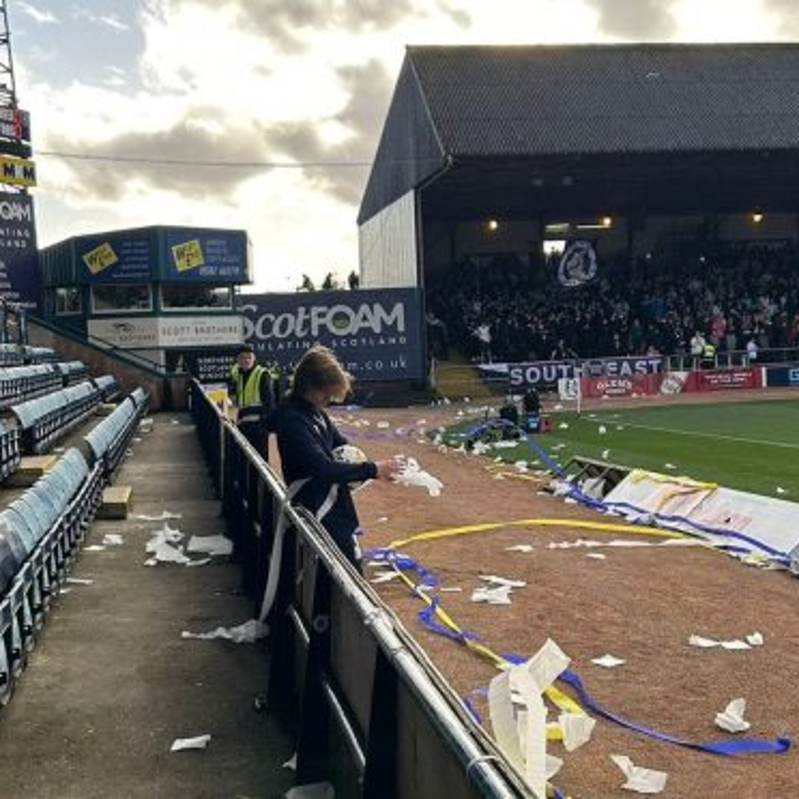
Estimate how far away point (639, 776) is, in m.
5.098
